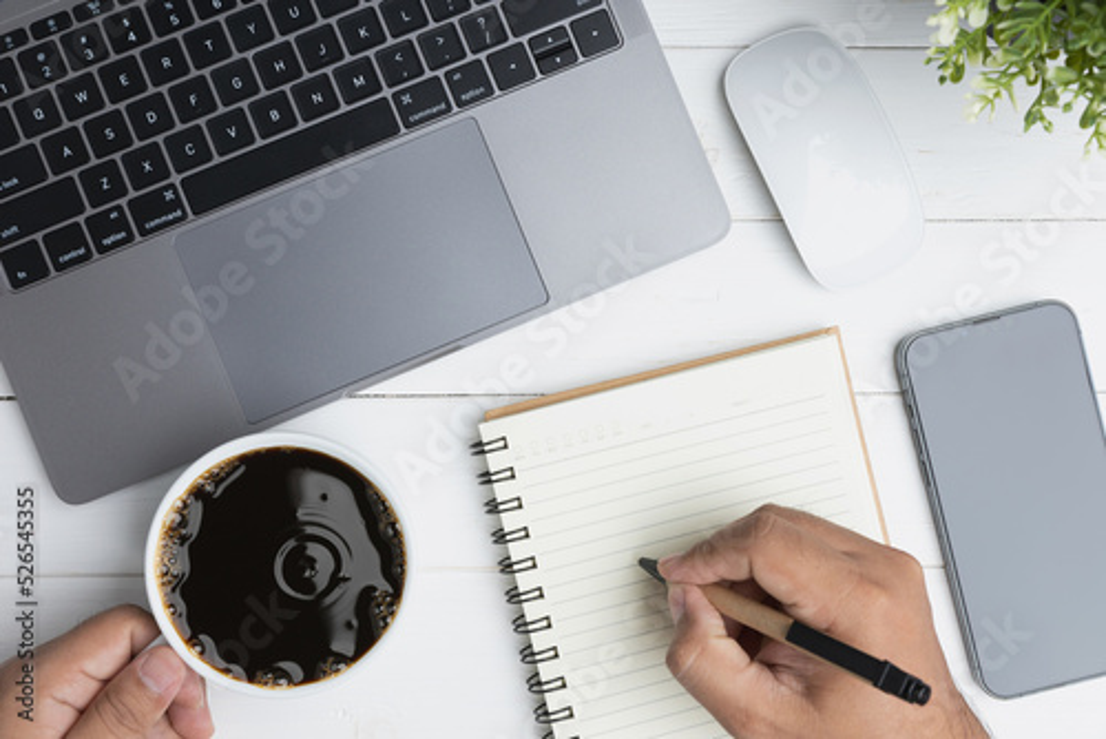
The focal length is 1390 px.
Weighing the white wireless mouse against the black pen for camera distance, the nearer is the black pen.
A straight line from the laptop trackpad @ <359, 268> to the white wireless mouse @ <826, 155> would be 0.207m long.
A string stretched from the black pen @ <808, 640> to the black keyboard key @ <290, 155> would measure 0.284m.
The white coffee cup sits 0.543m from the camera.
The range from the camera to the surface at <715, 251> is 0.619m.
